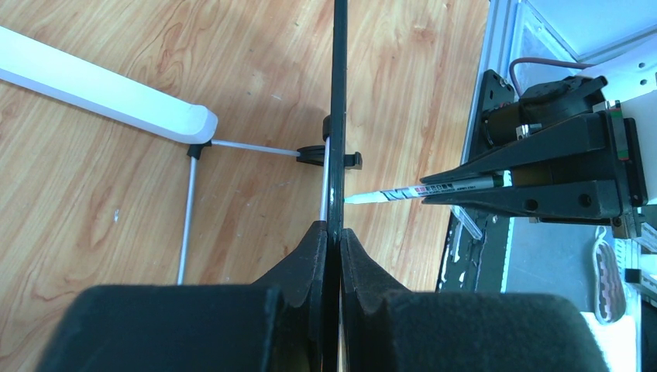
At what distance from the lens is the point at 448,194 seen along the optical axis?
0.26 metres

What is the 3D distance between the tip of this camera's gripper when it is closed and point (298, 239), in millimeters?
191

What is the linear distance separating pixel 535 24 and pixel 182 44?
0.65 metres

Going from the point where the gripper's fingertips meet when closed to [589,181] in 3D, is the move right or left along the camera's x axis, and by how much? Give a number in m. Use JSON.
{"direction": "right", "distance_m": 0.144}

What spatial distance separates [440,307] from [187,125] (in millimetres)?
276

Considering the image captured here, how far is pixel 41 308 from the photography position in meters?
0.23

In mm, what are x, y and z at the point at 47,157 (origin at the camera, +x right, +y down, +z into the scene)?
(-211, -23, 243)

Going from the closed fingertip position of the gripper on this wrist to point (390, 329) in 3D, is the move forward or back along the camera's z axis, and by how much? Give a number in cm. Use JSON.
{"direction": "back", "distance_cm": 11.7}

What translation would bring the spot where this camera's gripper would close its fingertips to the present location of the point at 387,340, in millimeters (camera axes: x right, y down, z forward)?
(6, -3, -115)

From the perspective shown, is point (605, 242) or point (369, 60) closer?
point (369, 60)

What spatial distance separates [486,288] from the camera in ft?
1.51

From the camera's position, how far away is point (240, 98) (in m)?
0.32

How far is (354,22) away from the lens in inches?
16.00

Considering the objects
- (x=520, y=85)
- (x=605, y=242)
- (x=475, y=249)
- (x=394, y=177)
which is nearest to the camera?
(x=394, y=177)

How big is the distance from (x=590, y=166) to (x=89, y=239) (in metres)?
0.34

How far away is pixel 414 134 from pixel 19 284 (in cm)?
40.5

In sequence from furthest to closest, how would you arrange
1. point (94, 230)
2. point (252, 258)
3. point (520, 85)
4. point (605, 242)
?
1. point (605, 242)
2. point (520, 85)
3. point (252, 258)
4. point (94, 230)

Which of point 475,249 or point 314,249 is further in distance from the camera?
point 475,249

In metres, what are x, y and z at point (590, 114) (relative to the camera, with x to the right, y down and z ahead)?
(0.147, -0.043, 0.189)

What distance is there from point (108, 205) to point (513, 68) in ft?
2.00

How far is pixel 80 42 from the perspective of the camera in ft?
0.86

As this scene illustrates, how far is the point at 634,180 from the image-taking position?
0.18 meters

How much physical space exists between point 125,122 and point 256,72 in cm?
13.0

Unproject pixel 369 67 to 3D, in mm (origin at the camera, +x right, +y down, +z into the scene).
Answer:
(44, -149, 410)

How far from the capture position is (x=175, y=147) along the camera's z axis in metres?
0.29

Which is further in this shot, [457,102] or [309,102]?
[457,102]

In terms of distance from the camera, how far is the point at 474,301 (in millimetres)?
33
